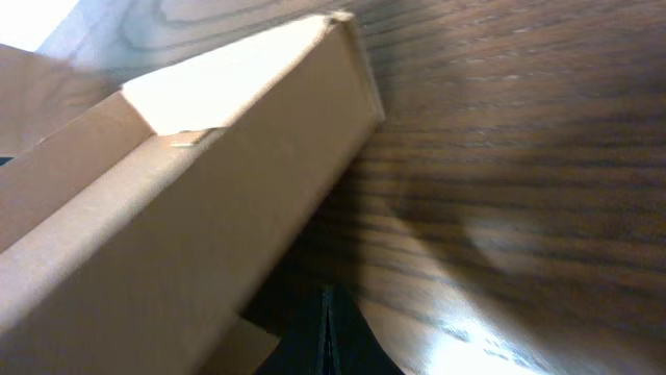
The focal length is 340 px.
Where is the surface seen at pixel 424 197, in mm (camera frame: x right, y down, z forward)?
(34, 4, 122)

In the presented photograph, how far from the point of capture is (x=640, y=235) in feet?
0.277

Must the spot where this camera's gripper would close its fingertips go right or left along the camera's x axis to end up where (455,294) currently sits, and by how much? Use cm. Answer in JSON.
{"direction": "right", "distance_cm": 4.2}

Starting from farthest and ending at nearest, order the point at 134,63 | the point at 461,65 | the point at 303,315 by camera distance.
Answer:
the point at 134,63
the point at 461,65
the point at 303,315

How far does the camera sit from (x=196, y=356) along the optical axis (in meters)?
0.079

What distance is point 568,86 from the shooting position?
9.6 centimetres

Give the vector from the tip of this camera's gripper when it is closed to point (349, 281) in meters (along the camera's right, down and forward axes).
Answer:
(0.008, 0.005, 0.045)

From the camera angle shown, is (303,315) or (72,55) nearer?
(303,315)

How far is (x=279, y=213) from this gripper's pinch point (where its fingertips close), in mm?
31

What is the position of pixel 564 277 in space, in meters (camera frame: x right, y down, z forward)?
(0.066, 0.026, 0.094)

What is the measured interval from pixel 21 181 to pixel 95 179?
36 millimetres

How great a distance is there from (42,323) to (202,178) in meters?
0.038

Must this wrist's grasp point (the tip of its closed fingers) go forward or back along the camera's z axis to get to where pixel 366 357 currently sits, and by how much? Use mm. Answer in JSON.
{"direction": "back", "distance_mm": 39}

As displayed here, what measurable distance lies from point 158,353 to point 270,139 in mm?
56

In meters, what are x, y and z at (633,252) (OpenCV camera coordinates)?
(0.077, 0.017, 0.085)

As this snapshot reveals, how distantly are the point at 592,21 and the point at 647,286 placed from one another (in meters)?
0.072

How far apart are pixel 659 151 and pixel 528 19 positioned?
5.2 centimetres

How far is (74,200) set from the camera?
20.8cm

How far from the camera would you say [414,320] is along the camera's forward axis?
12.1 centimetres

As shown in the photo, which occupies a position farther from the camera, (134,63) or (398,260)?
(134,63)

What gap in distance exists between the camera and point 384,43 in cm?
13.7

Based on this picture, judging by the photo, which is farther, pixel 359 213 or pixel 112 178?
pixel 112 178

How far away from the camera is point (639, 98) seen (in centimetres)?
8.6

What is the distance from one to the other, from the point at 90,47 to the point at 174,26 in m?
0.224

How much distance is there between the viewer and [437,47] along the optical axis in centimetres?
12.2

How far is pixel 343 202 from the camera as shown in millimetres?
145

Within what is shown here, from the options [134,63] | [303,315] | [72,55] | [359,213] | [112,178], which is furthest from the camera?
[72,55]
